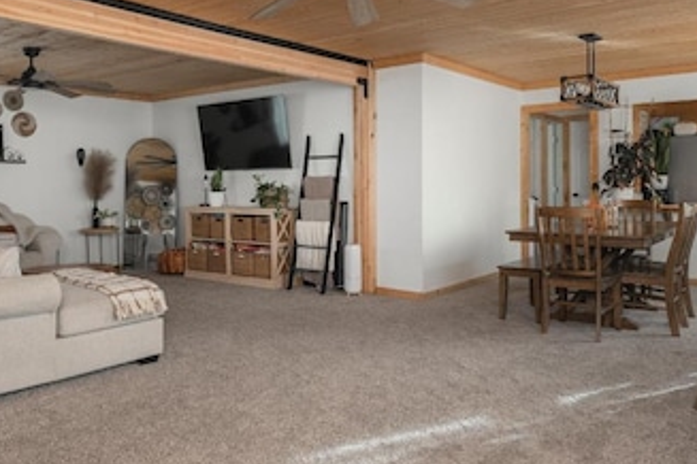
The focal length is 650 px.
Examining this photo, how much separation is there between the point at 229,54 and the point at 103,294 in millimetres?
2299

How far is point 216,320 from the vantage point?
555 cm

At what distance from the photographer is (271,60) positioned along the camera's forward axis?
5628mm

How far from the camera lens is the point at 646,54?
6.55 meters

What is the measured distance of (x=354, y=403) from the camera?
3.56m

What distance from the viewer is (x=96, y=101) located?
8407 mm

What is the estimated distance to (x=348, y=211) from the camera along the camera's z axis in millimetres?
7186

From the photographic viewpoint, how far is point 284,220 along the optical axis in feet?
24.2

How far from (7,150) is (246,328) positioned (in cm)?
432

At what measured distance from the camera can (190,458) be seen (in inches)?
111

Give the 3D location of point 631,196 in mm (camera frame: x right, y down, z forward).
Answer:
(3230, -432, 7729)

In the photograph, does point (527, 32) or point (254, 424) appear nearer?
point (254, 424)

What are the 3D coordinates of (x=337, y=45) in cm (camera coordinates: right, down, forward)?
(-11, -177, 599)

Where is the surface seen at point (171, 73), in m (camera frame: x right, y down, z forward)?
(-2.08, -1.87, 7.29)

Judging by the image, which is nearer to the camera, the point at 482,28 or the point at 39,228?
the point at 482,28

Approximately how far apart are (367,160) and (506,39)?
6.14ft

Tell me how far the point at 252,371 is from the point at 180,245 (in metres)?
5.24

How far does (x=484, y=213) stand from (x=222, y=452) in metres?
5.42

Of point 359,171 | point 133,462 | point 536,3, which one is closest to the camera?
point 133,462

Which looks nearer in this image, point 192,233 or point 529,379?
point 529,379

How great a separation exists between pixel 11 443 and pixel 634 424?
2.94m

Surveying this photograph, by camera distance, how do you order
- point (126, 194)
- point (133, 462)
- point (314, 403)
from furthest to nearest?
point (126, 194) > point (314, 403) > point (133, 462)

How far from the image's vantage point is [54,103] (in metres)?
7.91
